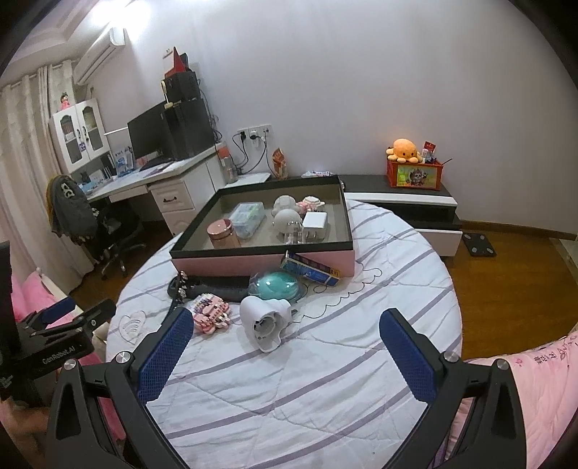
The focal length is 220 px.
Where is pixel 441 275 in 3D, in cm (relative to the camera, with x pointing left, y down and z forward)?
(-22.6, 4.1, 26.4)

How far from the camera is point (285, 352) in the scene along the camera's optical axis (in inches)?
9.01

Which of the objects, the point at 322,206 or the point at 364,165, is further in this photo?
the point at 364,165

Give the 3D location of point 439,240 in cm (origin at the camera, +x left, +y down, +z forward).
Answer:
(-87.5, -4.2, 105.0)

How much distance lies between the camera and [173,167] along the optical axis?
1120 millimetres

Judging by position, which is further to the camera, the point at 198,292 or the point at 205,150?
the point at 205,150

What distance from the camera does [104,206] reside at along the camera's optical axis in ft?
4.735

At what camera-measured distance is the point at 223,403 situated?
18.5 cm

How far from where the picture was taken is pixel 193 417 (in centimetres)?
17.1

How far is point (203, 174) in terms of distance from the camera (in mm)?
1274

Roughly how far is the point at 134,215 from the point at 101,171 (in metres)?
0.851

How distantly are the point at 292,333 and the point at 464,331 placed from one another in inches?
41.94

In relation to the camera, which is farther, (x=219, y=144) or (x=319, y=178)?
(x=219, y=144)

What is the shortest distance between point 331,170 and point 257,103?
673mm

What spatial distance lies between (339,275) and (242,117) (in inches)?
56.21

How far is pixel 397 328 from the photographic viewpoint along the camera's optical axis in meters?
0.086

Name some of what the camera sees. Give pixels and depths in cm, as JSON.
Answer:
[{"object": "rose-gold round tin", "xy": [222, 233], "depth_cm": 35.1}, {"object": "blue-and-white carton", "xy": [311, 271], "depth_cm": 28.5}, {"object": "pink-and-white block-built toy", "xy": [211, 312], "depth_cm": 26.7}, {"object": "round socket", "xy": [266, 319], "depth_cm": 23.7}, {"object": "orange plush octopus", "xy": [404, 149], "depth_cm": 101.7}, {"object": "white plug adapter", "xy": [315, 224], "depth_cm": 36.9}]

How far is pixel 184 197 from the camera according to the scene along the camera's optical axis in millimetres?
1179
